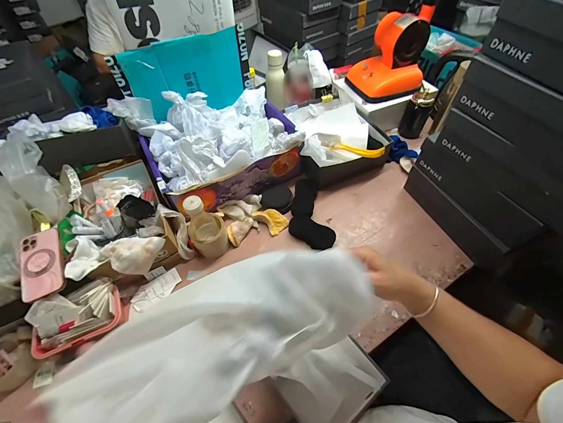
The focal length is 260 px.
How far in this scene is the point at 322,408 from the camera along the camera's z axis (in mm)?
432

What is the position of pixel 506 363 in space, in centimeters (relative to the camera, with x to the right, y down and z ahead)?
(28.1, 19.0, 32.3)

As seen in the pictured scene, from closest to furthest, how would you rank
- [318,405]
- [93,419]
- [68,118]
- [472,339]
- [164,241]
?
[93,419]
[472,339]
[318,405]
[164,241]
[68,118]

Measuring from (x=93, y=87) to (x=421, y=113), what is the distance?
93.44 inches

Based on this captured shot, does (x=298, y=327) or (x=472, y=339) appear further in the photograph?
(x=472, y=339)

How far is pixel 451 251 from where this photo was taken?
659 millimetres

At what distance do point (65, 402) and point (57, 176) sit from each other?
662mm

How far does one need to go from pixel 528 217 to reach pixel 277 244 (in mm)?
528

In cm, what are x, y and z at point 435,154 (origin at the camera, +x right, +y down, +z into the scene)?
(36.9, -13.8, 62.2)

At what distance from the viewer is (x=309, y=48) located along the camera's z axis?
0.840 metres

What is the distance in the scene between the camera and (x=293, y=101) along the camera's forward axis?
0.965 meters

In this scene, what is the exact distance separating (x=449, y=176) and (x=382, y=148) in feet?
0.560

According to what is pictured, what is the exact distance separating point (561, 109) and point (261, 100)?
2.168 feet

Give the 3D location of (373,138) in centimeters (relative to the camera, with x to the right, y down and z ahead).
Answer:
(29.0, -23.2, 82.0)

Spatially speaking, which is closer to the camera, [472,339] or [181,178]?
[472,339]

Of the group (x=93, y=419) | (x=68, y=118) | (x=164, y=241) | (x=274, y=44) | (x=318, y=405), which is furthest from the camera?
(x=274, y=44)

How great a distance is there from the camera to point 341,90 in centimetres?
86.9

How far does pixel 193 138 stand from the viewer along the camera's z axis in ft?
2.059

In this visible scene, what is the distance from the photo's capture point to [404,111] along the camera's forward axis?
0.861 meters

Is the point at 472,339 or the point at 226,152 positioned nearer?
the point at 472,339

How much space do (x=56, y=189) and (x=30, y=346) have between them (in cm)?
33.4

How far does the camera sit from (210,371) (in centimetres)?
23.3

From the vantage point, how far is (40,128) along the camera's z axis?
67.0 cm
